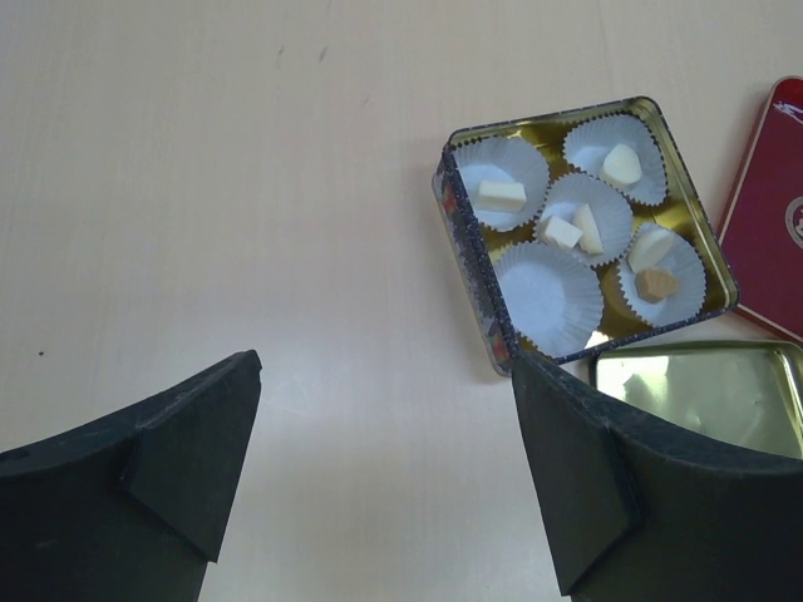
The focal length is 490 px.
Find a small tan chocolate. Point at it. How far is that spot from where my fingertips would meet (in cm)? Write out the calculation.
Where the fingertips would meet: pixel (385, 361), depth ≈ 14.9 cm
Small tan chocolate: pixel (656, 282), depth ≈ 36.3 cm
Ahead = object depth − fingertip depth = 36.3 − 14.9 = 21.4 cm
Right of the fingertips ≈ 19.3 cm
Down from the fingertips ≈ -3.5 cm
Total distance = √(ahead² + right² + down²) = √(21.4² + 19.3² + (-3.5)²) = 29.0 cm
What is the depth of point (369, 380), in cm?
33.7
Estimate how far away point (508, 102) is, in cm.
40.5
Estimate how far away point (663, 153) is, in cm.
36.9
